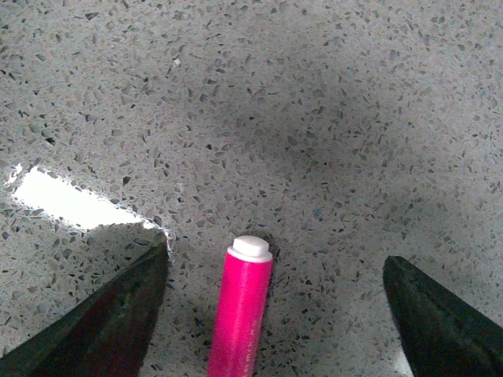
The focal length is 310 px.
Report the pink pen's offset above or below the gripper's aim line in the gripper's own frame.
down by 0.9 centimeters

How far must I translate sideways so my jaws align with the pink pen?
left by 1.1 centimeters

